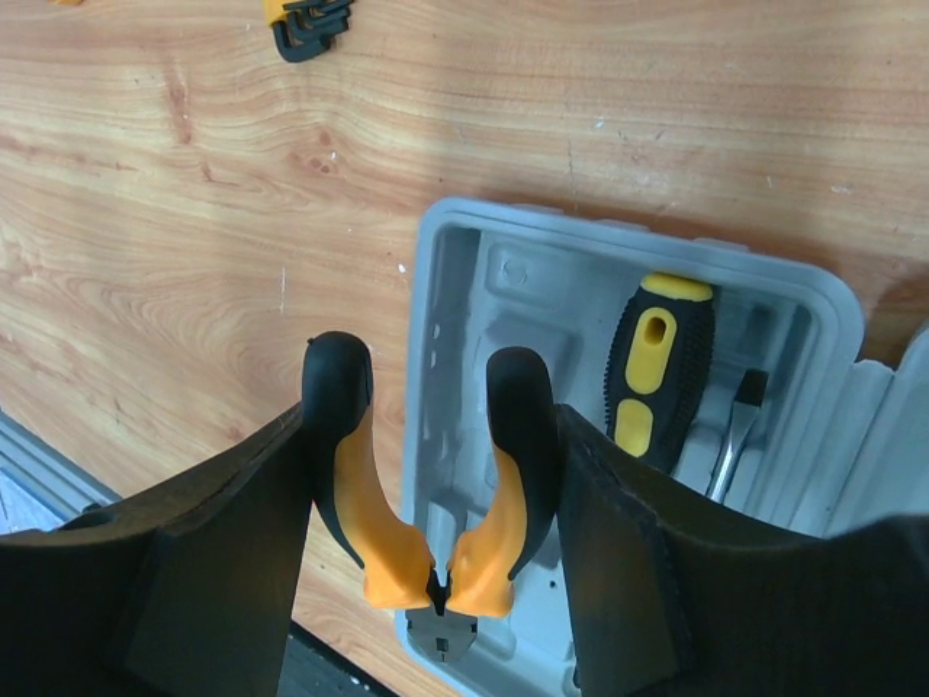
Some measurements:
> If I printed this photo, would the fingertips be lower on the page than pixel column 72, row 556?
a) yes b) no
b
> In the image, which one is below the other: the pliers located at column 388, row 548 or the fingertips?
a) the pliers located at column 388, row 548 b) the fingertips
a
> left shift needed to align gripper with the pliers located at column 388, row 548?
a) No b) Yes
b
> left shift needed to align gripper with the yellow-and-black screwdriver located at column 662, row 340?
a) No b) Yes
a
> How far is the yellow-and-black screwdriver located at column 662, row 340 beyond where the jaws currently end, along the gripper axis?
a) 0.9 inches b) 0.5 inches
b
